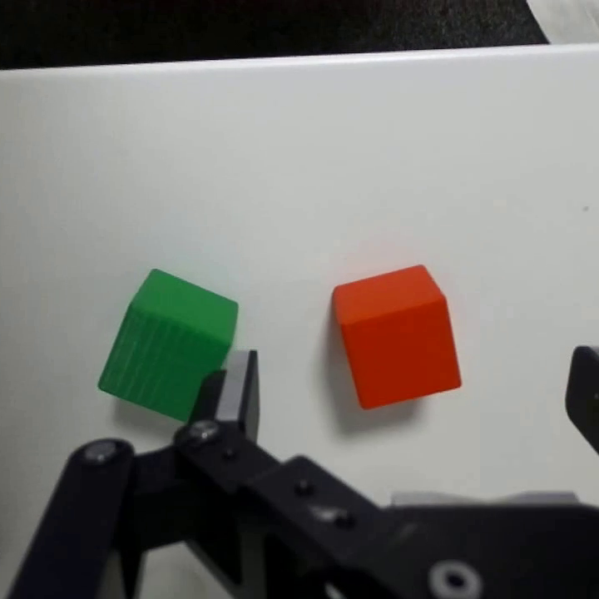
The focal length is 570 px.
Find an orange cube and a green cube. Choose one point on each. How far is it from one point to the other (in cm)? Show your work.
Orange cube: pixel (390, 306), depth ≈ 25.9 cm
Green cube: pixel (179, 323), depth ≈ 25.7 cm
Offset across the image ≈ 9.6 cm
Depth offset = 25.9 - 25.7 = 0.2 cm
Straight-line distance = √(offset across the image² + depth offset²) = √(9.6² + 0.2²) = 9.6 cm
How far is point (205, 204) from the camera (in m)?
0.287
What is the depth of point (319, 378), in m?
0.324
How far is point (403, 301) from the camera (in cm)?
26.1
